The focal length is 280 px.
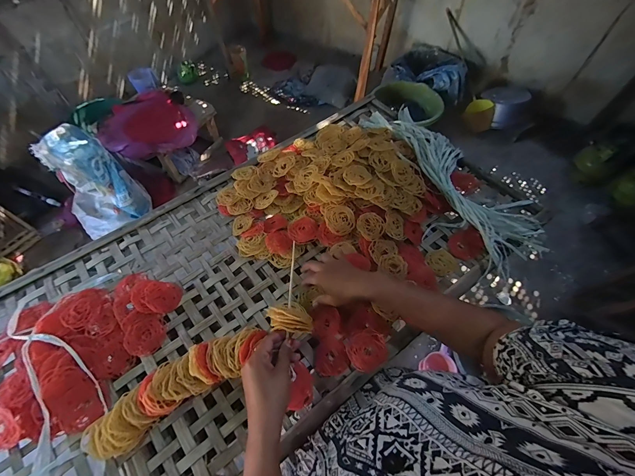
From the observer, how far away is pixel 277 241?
613mm

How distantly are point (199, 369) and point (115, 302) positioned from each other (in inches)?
9.57

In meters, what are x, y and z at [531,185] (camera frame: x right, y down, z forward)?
(1.411, -0.344, 1.847)

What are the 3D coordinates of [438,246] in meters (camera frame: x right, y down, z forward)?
(0.268, 0.019, 0.618)

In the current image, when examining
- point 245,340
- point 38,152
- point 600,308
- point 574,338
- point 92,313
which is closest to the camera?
point 574,338

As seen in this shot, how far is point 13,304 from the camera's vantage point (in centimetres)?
57.2

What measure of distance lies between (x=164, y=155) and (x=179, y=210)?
1308 millimetres

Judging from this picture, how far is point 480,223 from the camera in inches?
23.45

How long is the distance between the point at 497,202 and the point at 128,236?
0.875 metres

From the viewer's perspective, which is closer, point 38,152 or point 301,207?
point 301,207

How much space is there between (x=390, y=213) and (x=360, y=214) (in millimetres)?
66

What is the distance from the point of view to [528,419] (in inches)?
9.04

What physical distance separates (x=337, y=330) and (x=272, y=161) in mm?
453

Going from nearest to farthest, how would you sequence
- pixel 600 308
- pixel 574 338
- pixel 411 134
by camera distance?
pixel 574 338 → pixel 411 134 → pixel 600 308

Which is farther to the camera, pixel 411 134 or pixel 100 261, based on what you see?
pixel 411 134

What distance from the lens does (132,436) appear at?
0.431m

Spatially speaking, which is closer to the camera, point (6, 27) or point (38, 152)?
point (38, 152)

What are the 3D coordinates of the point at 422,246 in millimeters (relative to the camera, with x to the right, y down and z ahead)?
(231, 19, 618)

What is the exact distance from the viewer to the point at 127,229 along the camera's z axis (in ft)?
2.166

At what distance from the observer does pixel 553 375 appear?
0.243 metres

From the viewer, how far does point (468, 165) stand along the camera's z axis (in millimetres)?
728

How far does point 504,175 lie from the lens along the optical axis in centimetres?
192.2

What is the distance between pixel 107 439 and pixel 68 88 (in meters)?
2.663
